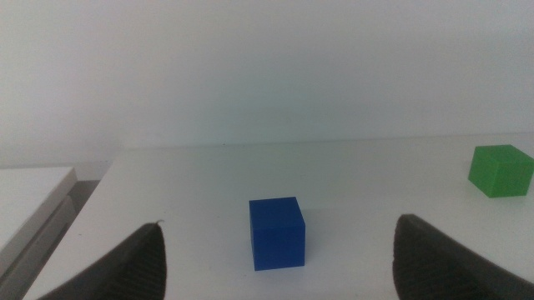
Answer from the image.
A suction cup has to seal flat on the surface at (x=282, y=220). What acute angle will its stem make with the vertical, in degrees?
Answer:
1 degree
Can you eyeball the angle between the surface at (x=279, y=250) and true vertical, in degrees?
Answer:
3 degrees
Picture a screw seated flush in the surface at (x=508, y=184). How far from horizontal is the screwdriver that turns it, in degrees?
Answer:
3 degrees
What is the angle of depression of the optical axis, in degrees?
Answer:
26 degrees
